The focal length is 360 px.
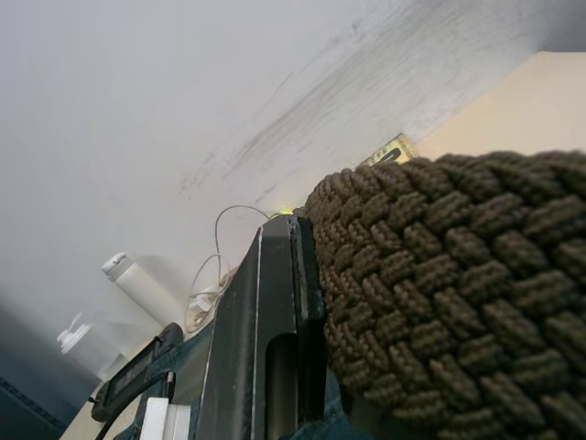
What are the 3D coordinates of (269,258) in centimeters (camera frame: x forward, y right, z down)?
(7.0, -0.4, 0.8)

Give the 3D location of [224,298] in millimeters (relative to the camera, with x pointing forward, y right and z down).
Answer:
(73, -13, 17)

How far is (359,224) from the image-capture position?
0.063 meters

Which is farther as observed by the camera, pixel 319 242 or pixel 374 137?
pixel 374 137

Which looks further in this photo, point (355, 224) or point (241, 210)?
point (241, 210)

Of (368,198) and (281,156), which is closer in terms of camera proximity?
(368,198)

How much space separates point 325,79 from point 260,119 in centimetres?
14.0

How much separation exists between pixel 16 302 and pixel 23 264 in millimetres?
118

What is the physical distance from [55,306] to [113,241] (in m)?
0.274

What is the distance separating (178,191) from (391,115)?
0.448 m

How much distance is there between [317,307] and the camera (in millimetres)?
63

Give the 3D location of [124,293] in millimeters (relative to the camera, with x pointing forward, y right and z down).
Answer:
(853, -395, 185)

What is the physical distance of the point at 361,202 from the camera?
64 mm

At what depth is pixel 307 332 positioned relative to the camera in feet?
0.203

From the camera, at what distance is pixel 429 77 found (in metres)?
0.622

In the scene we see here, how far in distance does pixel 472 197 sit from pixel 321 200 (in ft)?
0.096

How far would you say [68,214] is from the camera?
805 millimetres

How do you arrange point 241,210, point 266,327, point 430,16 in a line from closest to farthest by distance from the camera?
point 266,327, point 430,16, point 241,210

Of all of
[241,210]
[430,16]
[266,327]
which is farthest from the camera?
[241,210]

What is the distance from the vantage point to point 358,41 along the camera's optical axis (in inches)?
24.32

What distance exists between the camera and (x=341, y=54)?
628 mm

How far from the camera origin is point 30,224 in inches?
32.46

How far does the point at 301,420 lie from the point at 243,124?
67.0 centimetres
